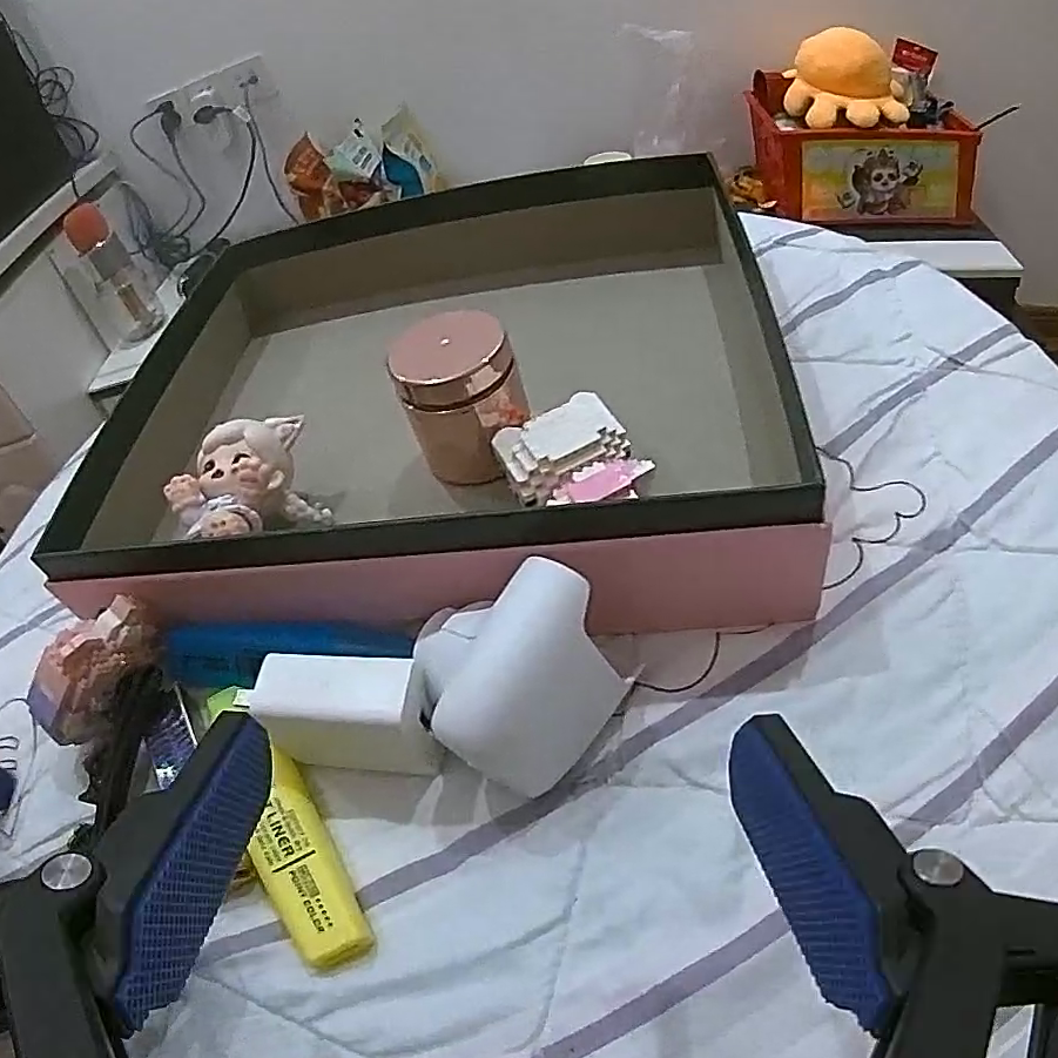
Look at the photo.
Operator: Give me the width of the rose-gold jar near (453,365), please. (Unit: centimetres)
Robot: Roughly 4.3 cm.
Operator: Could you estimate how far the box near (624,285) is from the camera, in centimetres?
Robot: Roughly 35.1 cm.
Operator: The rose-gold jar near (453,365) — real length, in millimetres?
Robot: Roughly 67 mm.
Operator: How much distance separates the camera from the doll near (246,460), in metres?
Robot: Roughly 0.256 m.
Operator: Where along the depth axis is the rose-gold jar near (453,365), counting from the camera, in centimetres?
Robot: Roughly 24.9 cm.
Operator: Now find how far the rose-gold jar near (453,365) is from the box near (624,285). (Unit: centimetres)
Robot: Roughly 14.6 cm.
